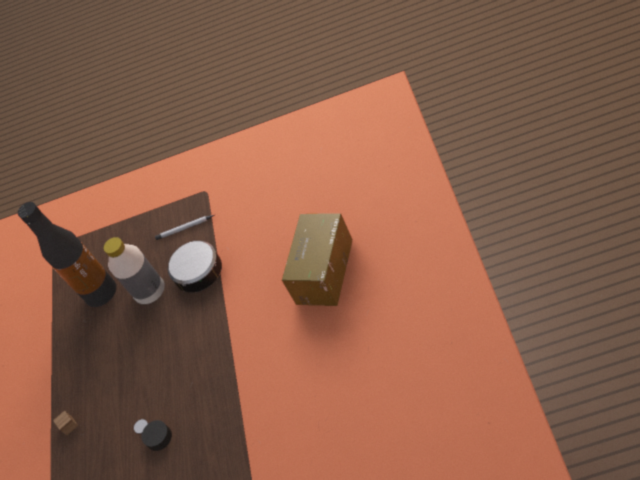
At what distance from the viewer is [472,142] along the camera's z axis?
7.975 feet

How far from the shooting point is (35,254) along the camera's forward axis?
62.03 inches

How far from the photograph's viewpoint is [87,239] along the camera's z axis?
155.8 cm

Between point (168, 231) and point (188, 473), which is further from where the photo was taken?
point (168, 231)

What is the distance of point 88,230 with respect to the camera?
157.2 centimetres

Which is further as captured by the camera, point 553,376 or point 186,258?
point 553,376

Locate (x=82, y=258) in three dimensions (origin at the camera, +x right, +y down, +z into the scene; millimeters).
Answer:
(-378, 29, 1376)

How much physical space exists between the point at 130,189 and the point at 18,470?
1.782 feet

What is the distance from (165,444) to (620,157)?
1509mm

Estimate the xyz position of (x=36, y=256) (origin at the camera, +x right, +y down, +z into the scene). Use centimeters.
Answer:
(-51.6, 3.0, 157.2)

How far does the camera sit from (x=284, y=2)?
3.077 m

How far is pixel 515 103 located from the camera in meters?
2.470

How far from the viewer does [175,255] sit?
1.423m

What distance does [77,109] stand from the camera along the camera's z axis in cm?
306.2

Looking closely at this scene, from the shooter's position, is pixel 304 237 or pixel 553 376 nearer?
pixel 304 237

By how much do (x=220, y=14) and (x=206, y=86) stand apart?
1.231 ft

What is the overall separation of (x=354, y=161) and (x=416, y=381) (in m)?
0.440
